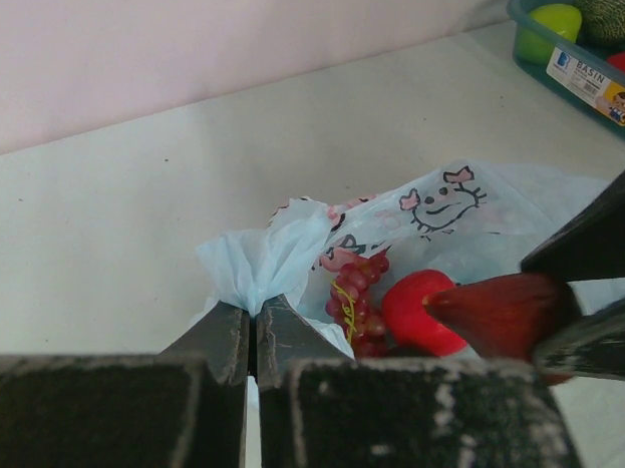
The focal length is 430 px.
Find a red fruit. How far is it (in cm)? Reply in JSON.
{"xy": [415, 330], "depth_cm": 35.9}
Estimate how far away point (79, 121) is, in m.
0.656
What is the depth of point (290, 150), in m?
0.590
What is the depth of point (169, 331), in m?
0.455
